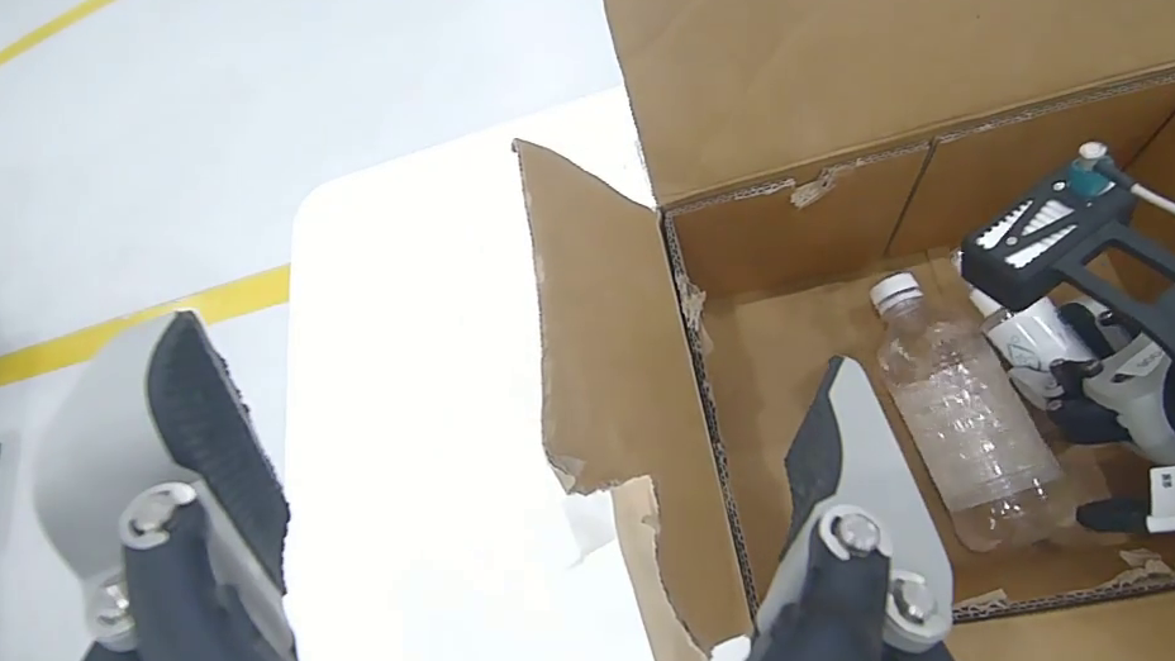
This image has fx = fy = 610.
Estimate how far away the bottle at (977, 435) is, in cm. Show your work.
Real size ≈ 19.0 cm
Opposite edges: (900, 274), (1029, 543)
Size in pixels = √((1029 - 900)² + (543 - 274)²) = 298 px
Depth = focal length × real size / size in pixels = 610 × 19.0 / 298 = 38.9 cm
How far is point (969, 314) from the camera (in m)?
0.42
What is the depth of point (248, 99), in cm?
172.1
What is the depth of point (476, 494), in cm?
51.2
